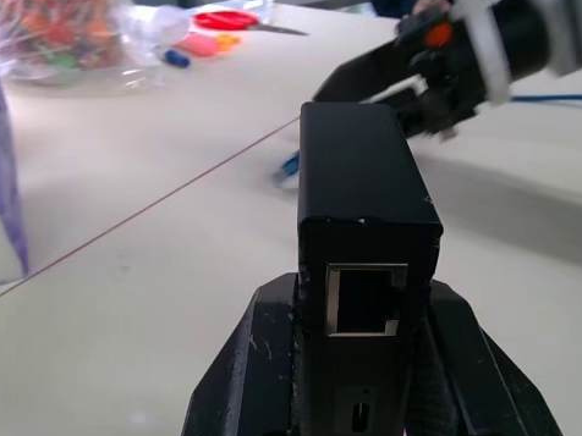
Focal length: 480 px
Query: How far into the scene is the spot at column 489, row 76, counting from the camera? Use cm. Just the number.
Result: 22.5
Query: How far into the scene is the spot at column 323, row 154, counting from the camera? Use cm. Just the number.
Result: 8.4
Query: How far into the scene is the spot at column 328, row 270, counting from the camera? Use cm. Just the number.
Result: 7.1
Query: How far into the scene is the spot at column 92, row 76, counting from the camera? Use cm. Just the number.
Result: 40.1
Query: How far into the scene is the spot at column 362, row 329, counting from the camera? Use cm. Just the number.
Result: 7.4
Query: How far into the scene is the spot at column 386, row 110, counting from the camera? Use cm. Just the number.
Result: 10.1
